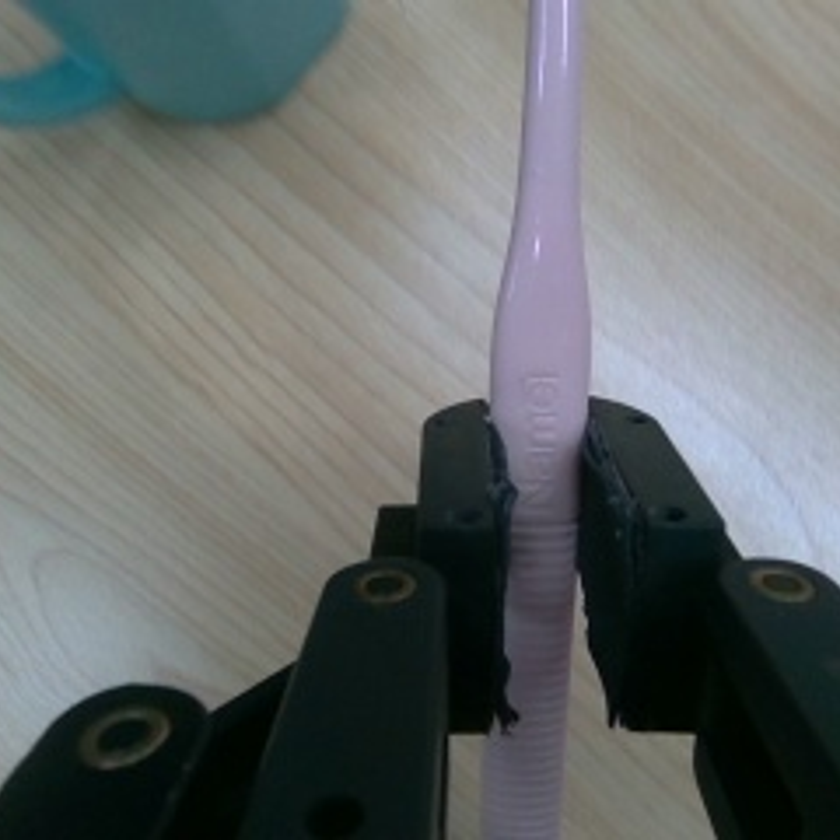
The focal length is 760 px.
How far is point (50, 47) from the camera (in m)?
0.21
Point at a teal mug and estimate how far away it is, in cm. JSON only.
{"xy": [204, 61], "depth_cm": 17.2}
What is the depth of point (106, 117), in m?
0.21
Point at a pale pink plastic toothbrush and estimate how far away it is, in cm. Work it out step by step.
Location: (544, 323)
Edges: (494, 419), (581, 420)
Size in the image = sqrt((581 - 494)^2 + (420 - 419)^2) = 87 px
True size ≈ 1.1 cm
Depth = focal length * true size / size in the image = 760 * 1.1 / 87 = 9.6 cm
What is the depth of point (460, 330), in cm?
19.0
